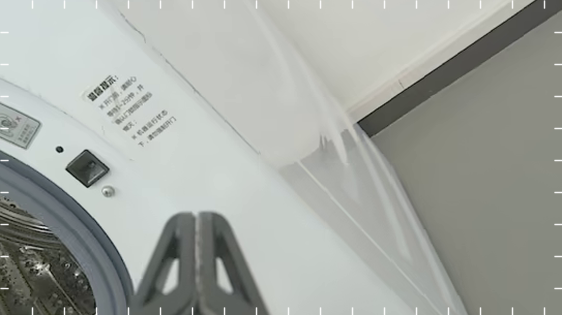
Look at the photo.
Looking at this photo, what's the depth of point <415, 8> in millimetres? 917 millimetres
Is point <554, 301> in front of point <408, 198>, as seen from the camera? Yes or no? Yes
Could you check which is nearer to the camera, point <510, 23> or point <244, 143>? Point <244, 143>
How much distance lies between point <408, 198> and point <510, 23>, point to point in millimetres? 343 millimetres
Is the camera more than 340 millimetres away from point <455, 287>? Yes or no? Yes
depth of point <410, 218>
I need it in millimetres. 752 millimetres
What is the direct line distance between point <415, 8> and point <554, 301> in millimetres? 519 millimetres
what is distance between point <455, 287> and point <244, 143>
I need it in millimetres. 486 millimetres
